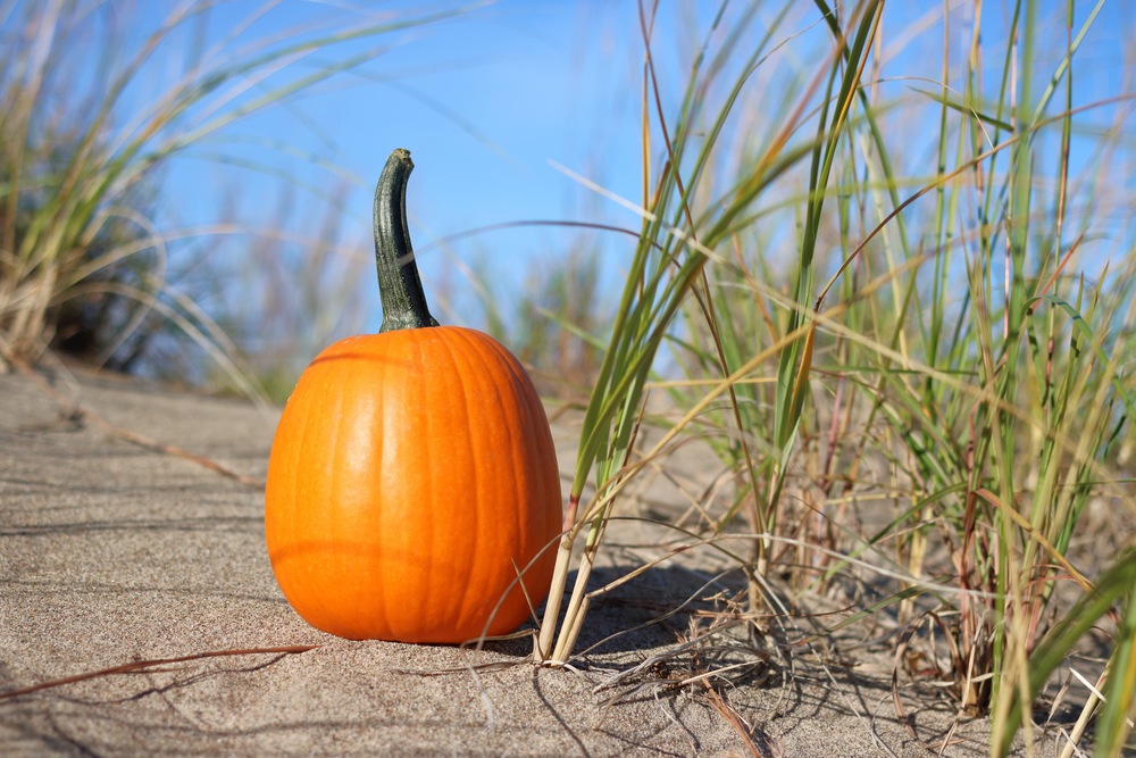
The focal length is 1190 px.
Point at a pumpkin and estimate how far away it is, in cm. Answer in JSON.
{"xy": [411, 473], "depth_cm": 55.4}
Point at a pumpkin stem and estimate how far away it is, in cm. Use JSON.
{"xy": [398, 250], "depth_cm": 61.0}
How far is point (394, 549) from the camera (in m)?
0.55
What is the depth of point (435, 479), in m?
0.56
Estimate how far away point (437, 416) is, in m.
0.56
